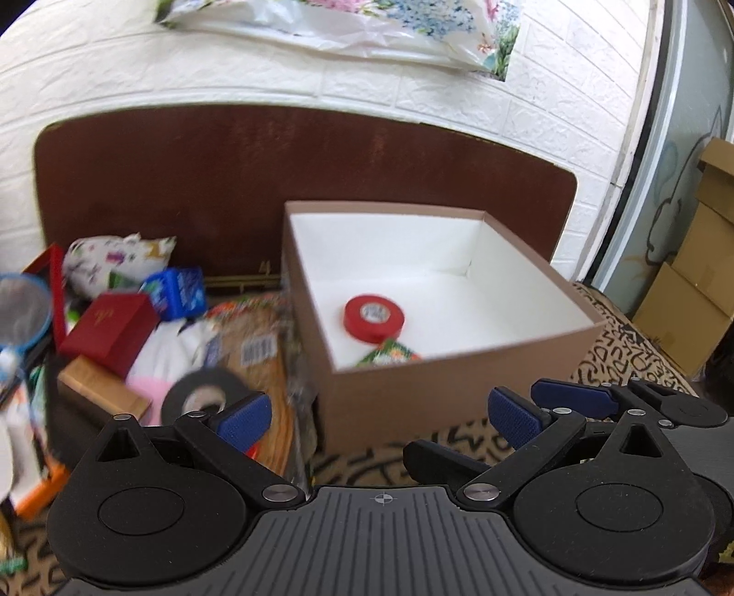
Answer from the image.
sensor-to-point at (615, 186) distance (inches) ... 24.9
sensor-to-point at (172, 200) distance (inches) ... 12.9
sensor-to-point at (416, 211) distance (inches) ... 17.6
